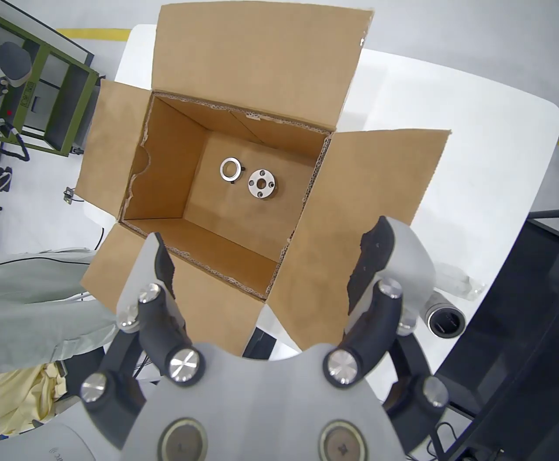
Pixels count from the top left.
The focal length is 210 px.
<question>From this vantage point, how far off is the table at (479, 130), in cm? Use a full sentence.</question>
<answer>From where the picture was taken, the table at (479, 130) is about 31.0 cm away.</answer>
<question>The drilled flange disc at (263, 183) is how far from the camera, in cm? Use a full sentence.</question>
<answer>In camera coordinates, the drilled flange disc at (263, 183) has a depth of 42.6 cm.</answer>
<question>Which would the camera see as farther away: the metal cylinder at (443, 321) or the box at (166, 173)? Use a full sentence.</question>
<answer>In this photo, of the metal cylinder at (443, 321) and the box at (166, 173), the more distant one is the box.</answer>
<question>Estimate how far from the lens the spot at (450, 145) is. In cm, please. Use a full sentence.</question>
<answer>The camera is separated from the spot at (450, 145) by 32.7 cm.</answer>
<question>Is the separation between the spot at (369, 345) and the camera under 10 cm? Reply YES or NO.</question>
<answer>YES</answer>
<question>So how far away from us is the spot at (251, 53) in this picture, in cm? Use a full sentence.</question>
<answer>The z-distance from the camera to the spot at (251, 53) is 24.6 cm.</answer>
